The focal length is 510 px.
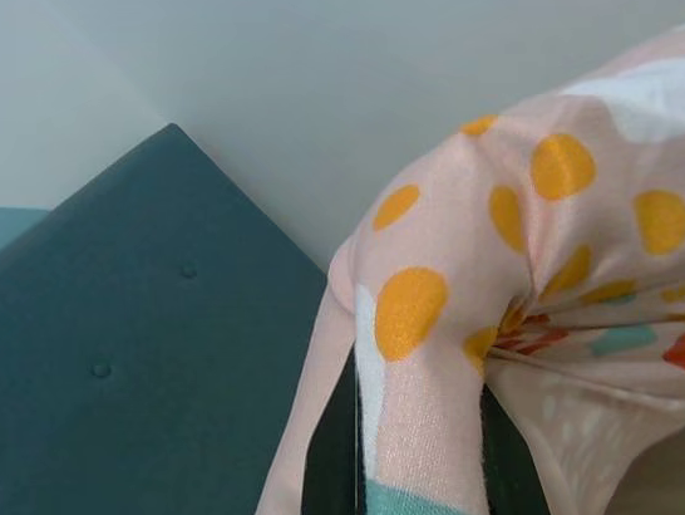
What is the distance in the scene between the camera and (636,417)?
12.8 cm

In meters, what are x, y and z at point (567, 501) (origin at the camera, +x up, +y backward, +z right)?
(-0.055, -0.111, 0.051)

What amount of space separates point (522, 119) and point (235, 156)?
88.3 centimetres

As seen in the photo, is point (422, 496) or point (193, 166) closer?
point (422, 496)

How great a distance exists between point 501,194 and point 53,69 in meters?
1.062

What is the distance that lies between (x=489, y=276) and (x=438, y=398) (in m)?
0.024

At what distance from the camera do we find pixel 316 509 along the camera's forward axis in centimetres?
6.7

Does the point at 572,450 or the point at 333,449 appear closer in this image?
the point at 333,449

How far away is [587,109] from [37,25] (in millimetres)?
1042

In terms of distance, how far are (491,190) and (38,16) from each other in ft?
3.417

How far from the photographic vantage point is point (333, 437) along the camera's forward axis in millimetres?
73

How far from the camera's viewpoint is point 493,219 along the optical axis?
89 millimetres

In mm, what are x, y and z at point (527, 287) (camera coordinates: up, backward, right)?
(-5, -92, 34)

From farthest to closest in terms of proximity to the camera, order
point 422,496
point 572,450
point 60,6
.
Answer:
1. point 60,6
2. point 572,450
3. point 422,496

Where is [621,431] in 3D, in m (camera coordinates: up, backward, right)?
(-0.045, -0.126, 0.072)

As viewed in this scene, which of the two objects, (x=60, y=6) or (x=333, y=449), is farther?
(x=60, y=6)

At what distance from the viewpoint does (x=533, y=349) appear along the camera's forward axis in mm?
111

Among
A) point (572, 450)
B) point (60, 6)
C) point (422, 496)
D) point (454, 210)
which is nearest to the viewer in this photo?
point (422, 496)

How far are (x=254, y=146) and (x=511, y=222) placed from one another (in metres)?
0.863

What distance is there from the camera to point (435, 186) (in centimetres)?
9.2

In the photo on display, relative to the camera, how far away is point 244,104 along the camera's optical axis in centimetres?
87.4

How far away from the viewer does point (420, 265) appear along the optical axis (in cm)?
8.0

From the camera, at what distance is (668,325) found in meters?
0.113
